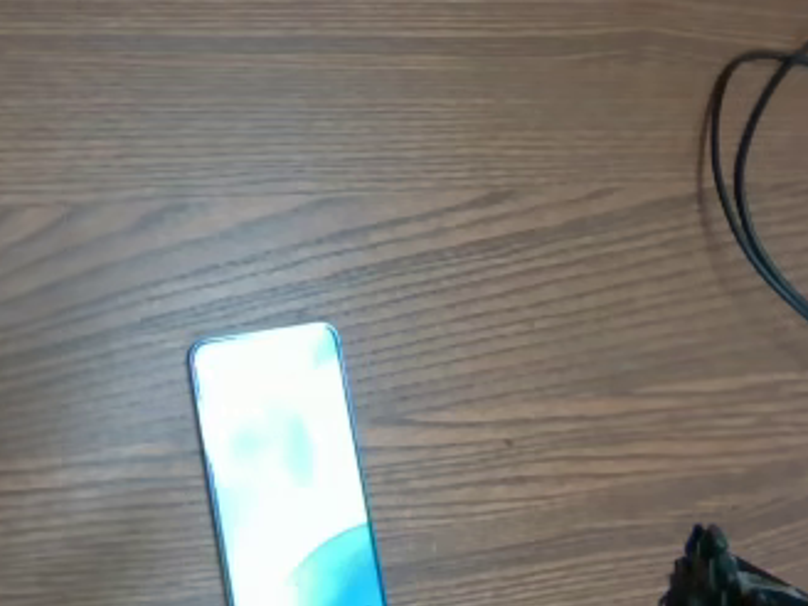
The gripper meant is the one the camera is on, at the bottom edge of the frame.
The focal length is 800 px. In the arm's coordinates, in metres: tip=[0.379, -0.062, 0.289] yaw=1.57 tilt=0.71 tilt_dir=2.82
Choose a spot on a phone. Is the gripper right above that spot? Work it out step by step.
Phone: pixel (279, 434)
Going straight down, the gripper lands at: (129, 497)
Gap right in the picture ≈ 0.069 m
Gap up in the picture ≈ 0.030 m
Picture right, in the arm's axes = (cos(yaw), sin(yaw)) = (cos(1.57), sin(1.57)) = (0.001, 1.000)
Picture up, in the arm's axes = (-sin(yaw), cos(yaw)) = (-1.000, 0.001)
Move = gap right * picture right + gap up * picture up = 0.069 * (0.001, 1.000) + 0.030 * (-1.000, 0.001) = (-0.030, 0.069) m
Goal = tip + move = (0.379, -0.062) + (-0.030, 0.069) = (0.349, 0.007) m
Length of the move = sqrt((-0.030)^2 + 0.069^2) = 0.075 m
Lined up (within 0.02 m)? 0.075 >= 0.02, so no
